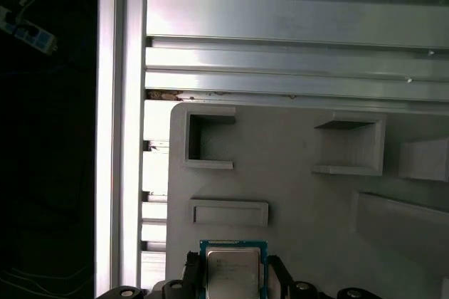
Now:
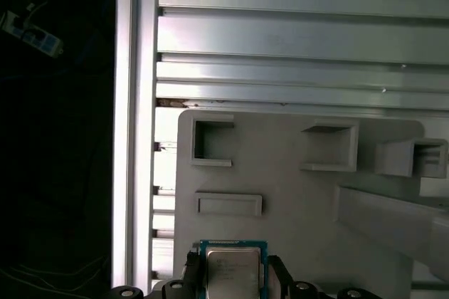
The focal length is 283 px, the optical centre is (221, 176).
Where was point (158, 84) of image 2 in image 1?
[147, 73]
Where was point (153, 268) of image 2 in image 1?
[142, 285]
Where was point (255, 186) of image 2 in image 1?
[260, 192]
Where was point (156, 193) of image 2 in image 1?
[146, 199]
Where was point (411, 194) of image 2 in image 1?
[443, 202]
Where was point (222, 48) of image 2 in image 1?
[222, 31]
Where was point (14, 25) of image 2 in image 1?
[6, 21]
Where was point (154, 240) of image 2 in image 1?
[143, 253]
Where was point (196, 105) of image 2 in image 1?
[191, 98]
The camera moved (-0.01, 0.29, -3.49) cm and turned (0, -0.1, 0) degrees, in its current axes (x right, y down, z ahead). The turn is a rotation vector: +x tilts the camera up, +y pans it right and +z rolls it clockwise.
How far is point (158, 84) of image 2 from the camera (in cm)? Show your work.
Match in image 1: (147, 73)
Lens distortion: small
With the camera's turn undone = (147, 73) rotated by (0, 0.1, 0) degrees = (148, 73)
Shift in y = 73 − 84 = -11 px
Pixels from centre = 73 − 176 = -103 px
Depth = (focal length × move down − pixels from centre × move ahead) / shift = (283 × 0.29 − (-103) × (-3.49)) / (-11) = (82.07 − 359.47) / (-11) = -277.4 / (-11) = 25.2 cm
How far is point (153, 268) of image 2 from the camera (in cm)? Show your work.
Match in image 1: (142, 285)
Lens distortion: small
With the camera's turn undone = (142, 285) rotated by (0, 0.1, 0) degrees = (143, 285)
Shift in y = 285 − 268 = 17 px
Pixels from centre = 285 − 176 = 109 px
Depth = (focal length × move down − pixels from centre × move ahead) / shift = (283 × 0.29 − 109 × (-3.49)) / 17 = (82.07 − (-380.41)) / 17 = 462.48 / 17 = 27.2 cm
